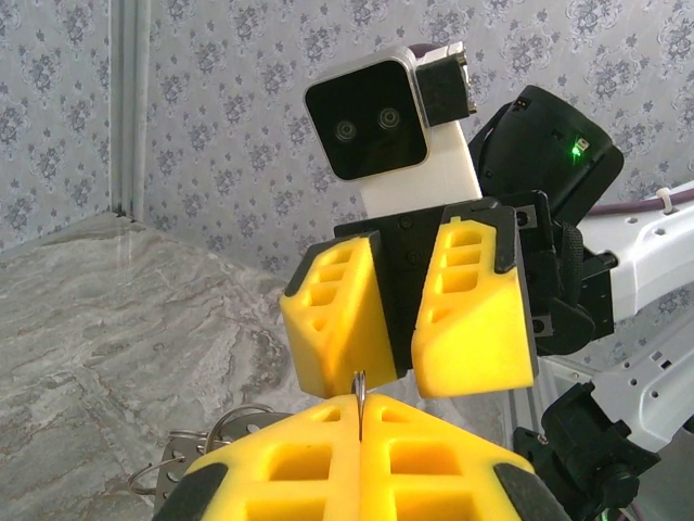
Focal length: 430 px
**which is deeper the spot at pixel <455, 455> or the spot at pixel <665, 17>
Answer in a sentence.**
I think the spot at pixel <665, 17>.

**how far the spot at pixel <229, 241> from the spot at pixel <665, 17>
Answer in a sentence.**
It's about 0.73 m.

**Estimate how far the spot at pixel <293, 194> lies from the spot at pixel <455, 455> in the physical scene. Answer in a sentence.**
It comes to 0.70 m.

